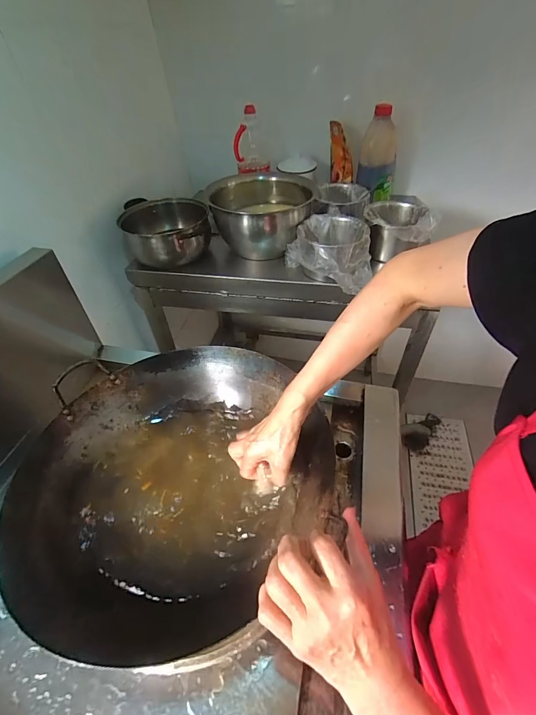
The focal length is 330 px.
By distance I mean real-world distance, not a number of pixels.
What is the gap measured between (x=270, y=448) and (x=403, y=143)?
114.3 cm

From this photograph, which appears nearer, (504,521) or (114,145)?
(504,521)

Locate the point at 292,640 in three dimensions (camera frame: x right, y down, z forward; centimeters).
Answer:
(2.0, 23.3, 28.5)

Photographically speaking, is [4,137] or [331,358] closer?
[331,358]

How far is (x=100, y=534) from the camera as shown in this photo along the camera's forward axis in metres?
0.465

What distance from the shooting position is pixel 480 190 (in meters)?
1.345

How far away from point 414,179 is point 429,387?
903 mm

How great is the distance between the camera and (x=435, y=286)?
0.343m

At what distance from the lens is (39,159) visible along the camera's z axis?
101.0 cm

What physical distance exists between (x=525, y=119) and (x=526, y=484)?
5.042 ft

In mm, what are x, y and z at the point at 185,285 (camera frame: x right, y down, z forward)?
(-216, -192, 863)

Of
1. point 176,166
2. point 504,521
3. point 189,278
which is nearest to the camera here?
point 504,521

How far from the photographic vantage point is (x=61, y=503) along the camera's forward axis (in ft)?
1.565

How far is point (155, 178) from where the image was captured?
1.202 metres

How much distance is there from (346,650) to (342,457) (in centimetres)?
39.5

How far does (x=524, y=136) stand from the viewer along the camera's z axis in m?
1.214

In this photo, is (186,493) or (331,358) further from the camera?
(186,493)

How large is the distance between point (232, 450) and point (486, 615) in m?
0.340

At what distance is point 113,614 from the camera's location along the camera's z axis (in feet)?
1.241

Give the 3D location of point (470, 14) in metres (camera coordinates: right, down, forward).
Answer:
(0.513, -0.867, 0.802)

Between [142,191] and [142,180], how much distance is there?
67mm

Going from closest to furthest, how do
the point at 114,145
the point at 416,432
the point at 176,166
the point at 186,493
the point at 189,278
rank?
the point at 186,493 < the point at 189,278 < the point at 114,145 < the point at 176,166 < the point at 416,432

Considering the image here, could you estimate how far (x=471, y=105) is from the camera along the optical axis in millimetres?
1047
